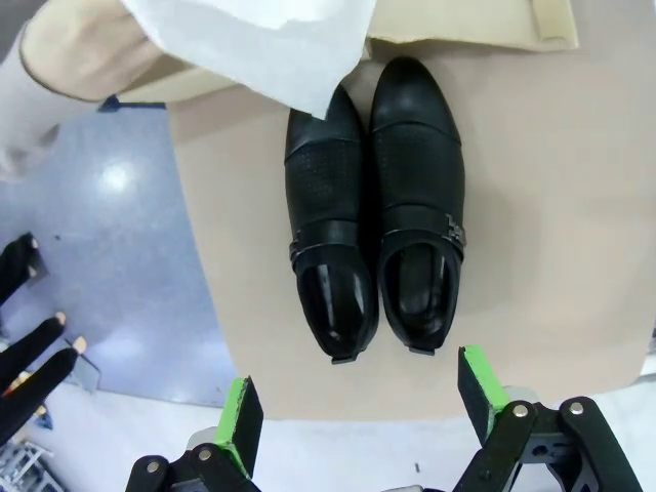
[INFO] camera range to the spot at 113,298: 1606 mm.
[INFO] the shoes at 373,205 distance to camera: 328 mm.
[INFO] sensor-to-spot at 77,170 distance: 1389 mm.
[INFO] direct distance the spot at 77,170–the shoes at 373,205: 1669 mm.
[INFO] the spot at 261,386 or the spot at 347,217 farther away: The spot at 261,386.
